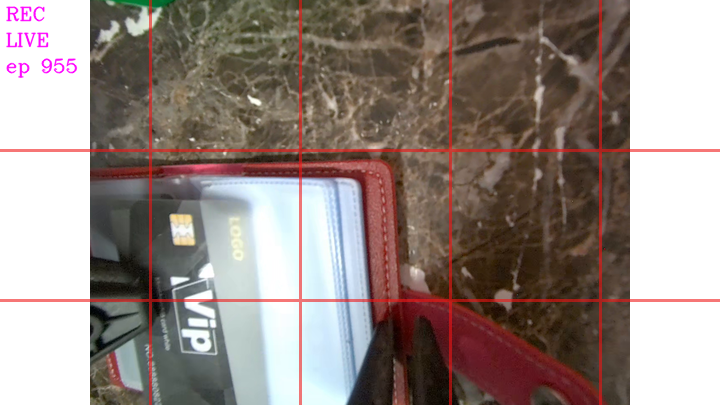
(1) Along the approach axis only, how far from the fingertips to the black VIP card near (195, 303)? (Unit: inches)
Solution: 0.6
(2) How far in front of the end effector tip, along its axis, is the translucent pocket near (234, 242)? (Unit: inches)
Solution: 0.6
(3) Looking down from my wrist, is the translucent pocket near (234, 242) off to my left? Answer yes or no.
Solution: Yes
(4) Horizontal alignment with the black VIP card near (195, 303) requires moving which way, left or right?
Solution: left
